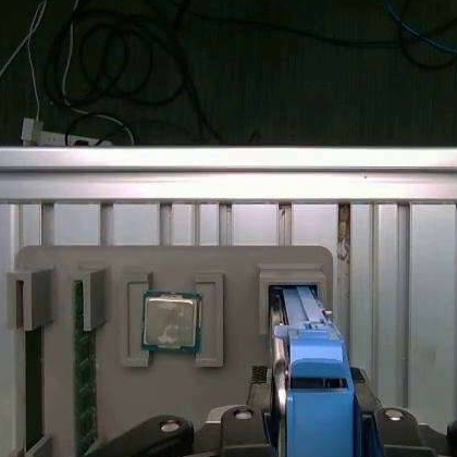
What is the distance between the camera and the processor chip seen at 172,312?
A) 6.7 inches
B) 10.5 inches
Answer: B
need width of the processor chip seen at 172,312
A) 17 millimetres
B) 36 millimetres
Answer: B
